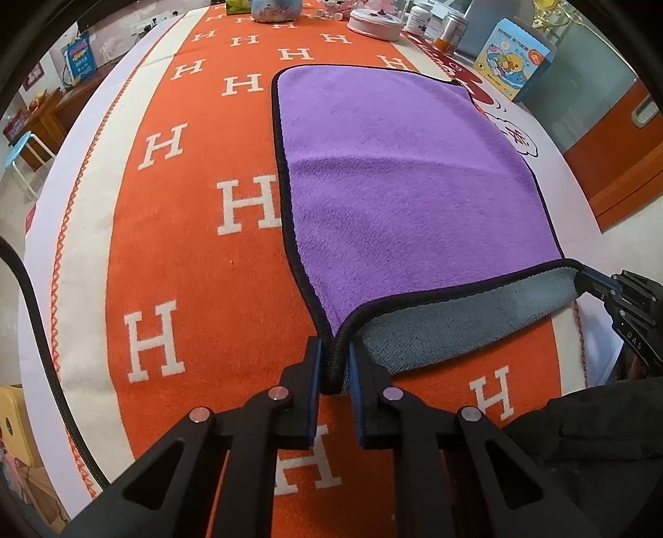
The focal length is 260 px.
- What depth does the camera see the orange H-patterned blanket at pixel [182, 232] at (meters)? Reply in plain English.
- The z-distance from the camera to the orange H-patterned blanket at pixel [182, 232] is 0.155 m.
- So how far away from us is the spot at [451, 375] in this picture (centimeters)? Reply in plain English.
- The spot at [451, 375] is at a depth of 15.4 cm.
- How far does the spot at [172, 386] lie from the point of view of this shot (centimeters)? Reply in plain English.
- The depth of the spot at [172, 386] is 12.6 cm.
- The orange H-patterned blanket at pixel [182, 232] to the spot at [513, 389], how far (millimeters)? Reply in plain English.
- The segment joining the orange H-patterned blanket at pixel [182, 232] and the spot at [513, 389] has a length of 283 mm.
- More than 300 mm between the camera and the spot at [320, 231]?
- No
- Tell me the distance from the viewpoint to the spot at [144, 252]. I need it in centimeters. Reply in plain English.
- Relative to the camera, the spot at [144, 252] sits at a depth of 14.6 cm.
